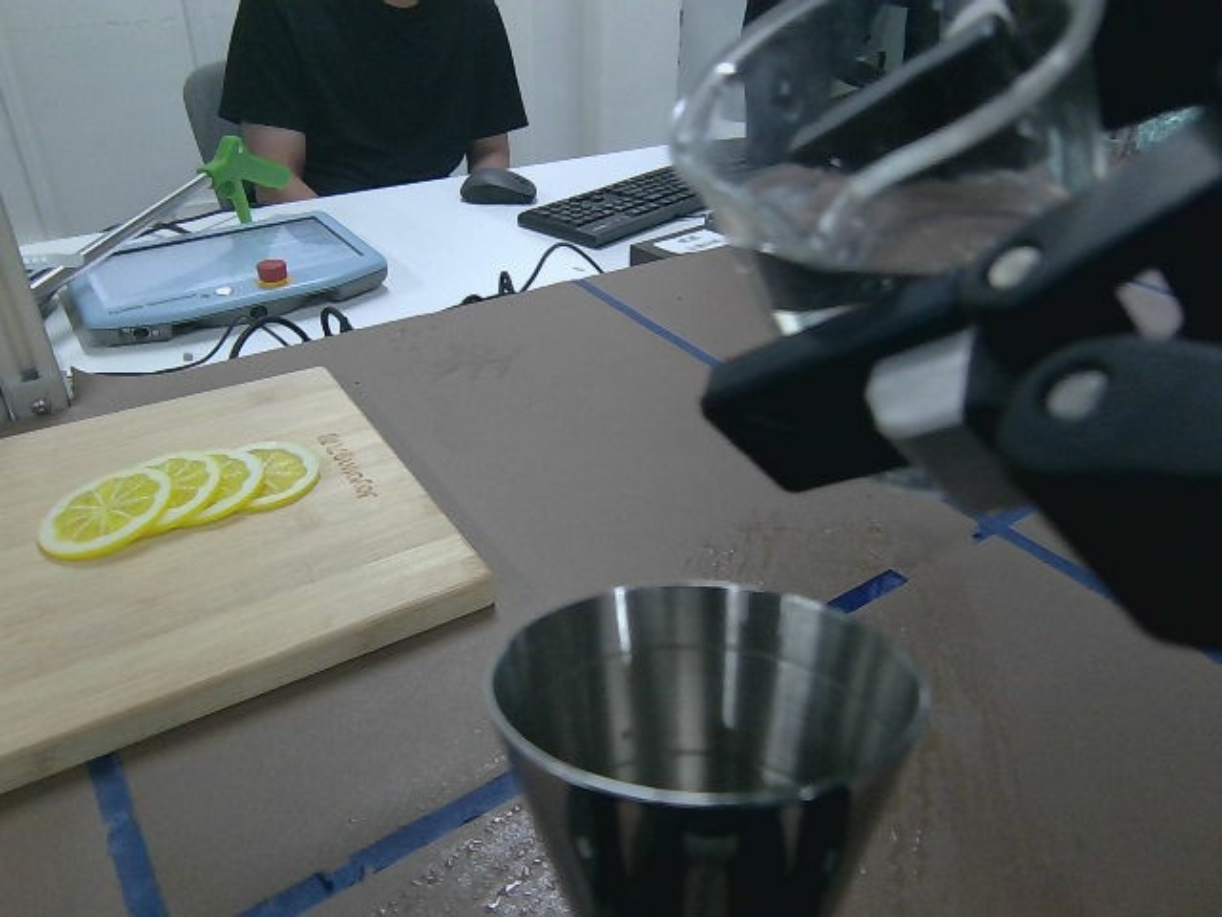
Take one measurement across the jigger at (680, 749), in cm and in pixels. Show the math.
Actual size ≈ 4.4 cm
Edge pixels: (508, 749), (907, 749)
Size in pixels = 907 − 508 = 399 px
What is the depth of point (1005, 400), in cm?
8.3
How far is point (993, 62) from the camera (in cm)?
10.2
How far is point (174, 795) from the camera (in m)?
0.307
